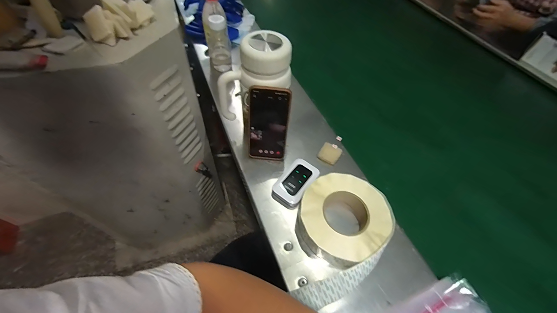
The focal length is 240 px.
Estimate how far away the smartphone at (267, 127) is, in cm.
46.1
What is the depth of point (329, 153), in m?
0.516
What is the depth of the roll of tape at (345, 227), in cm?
42.2
